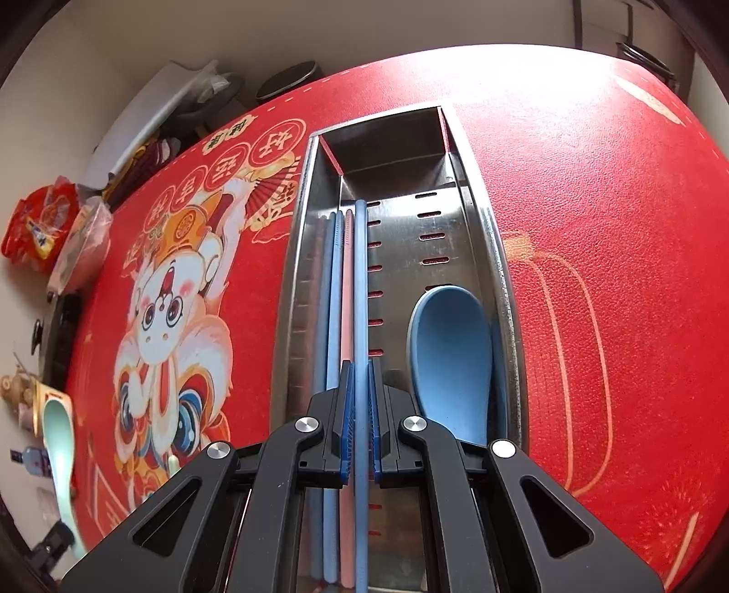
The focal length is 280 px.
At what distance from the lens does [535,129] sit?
156mm

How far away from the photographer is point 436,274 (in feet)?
0.472

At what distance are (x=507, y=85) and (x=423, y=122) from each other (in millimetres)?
144

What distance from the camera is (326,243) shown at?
0.525 ft

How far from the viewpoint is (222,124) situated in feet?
2.773

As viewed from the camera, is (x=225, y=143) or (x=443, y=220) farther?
(x=225, y=143)

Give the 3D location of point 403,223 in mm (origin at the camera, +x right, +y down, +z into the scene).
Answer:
(27, -47, 162)

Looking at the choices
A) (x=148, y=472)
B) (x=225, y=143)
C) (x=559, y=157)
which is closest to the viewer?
(x=559, y=157)

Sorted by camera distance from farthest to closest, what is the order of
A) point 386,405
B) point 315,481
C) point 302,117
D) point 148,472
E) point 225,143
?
point 225,143, point 302,117, point 148,472, point 386,405, point 315,481

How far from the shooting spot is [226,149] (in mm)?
299

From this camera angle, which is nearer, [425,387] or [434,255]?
[425,387]

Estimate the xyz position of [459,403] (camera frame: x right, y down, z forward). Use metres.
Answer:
(0.039, 0.039, 0.101)

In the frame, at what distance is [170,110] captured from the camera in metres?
0.561

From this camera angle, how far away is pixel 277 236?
0.196 meters

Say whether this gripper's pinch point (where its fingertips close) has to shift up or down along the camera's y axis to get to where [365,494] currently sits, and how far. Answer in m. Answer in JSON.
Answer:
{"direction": "down", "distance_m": 0.051}

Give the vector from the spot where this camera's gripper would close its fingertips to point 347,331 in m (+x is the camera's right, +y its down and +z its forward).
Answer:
(-0.007, -0.022, 0.014)

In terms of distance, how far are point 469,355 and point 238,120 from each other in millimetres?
438

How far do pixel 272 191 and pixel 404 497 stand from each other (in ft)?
0.779

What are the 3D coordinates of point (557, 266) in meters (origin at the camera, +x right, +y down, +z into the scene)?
(0.105, -0.020, 0.122)

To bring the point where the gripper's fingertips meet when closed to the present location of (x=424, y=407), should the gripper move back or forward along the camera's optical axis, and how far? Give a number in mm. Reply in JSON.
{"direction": "back", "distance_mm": 32}

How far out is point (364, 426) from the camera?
0.389 feet

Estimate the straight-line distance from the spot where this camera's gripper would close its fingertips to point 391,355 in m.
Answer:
0.020

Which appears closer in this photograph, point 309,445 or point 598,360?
point 309,445

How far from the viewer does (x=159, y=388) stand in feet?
0.624

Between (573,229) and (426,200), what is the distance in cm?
9.3

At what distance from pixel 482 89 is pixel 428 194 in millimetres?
154

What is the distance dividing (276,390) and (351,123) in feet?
0.533
